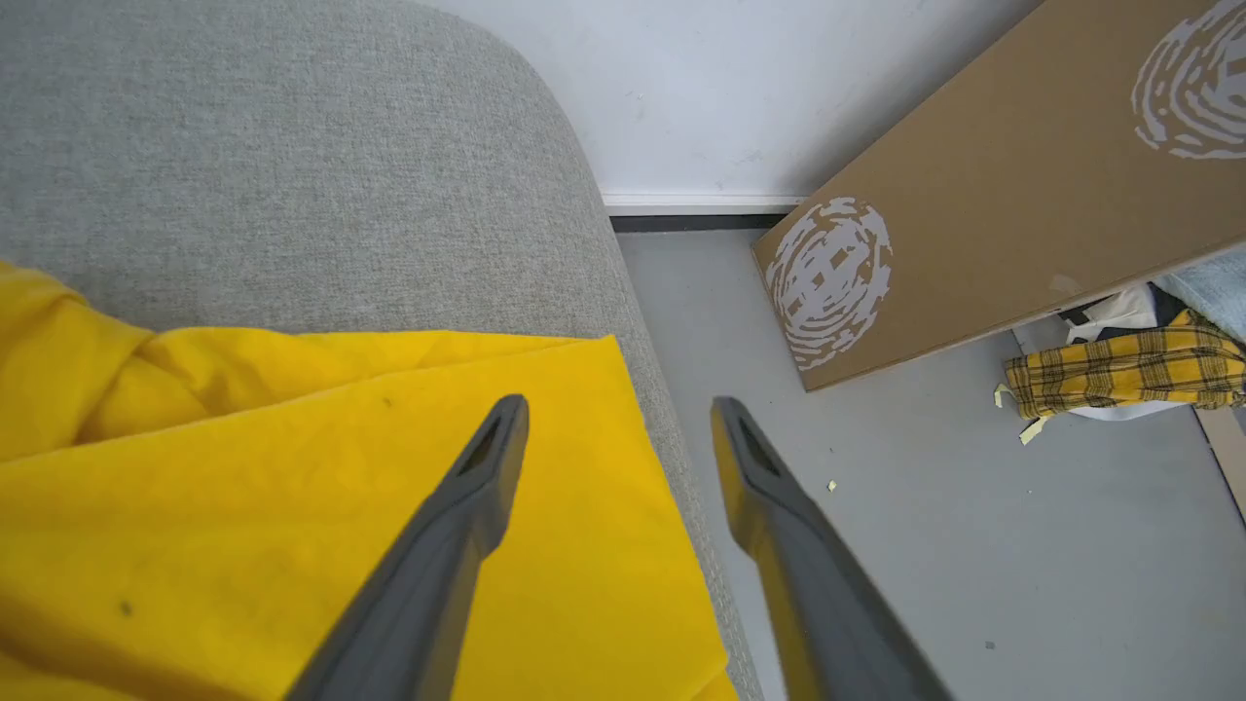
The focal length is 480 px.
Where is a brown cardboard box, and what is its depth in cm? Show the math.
Location: (1048, 186)
Edge pixels: (976, 60), (1062, 305)
Size in the image = sqrt((1062 - 976)^2 + (305 - 60)^2) = 260 px
True size ≈ 24.4 cm
Distance = focal length * true size / size in the image = 480 * 24.4 / 260 = 45.0 cm
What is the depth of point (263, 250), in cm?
15.7
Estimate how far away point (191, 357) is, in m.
0.121
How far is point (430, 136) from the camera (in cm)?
20.7
